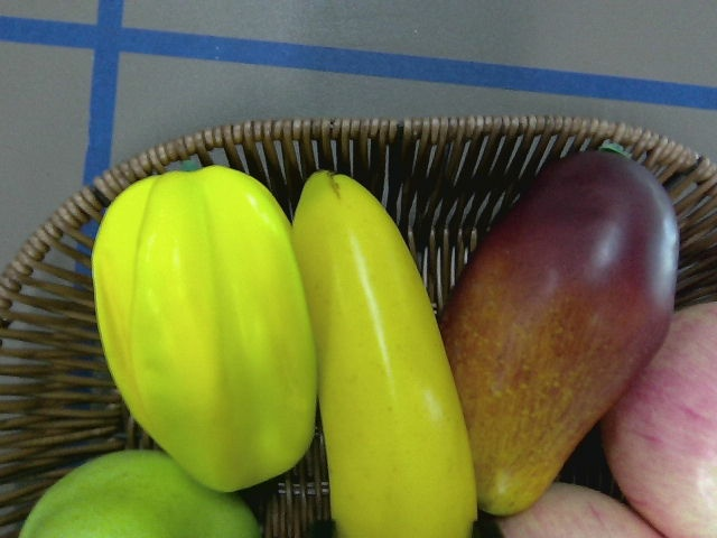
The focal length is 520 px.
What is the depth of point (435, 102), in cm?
21.8
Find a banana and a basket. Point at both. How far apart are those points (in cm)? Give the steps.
Banana: pixel (389, 404), depth: about 13.2 cm
Basket: pixel (446, 176), depth: about 19.1 cm
Difference across the image: about 7.3 cm
Depth difference = 19.1 - 13.2 = 5.9 cm
Straight-line distance = sqrt(difference across the image^2 + depth difference^2) = sqrt(7.3^2 + 5.9^2) = 9.4 cm
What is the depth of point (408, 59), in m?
0.217
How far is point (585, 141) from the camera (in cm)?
18.0
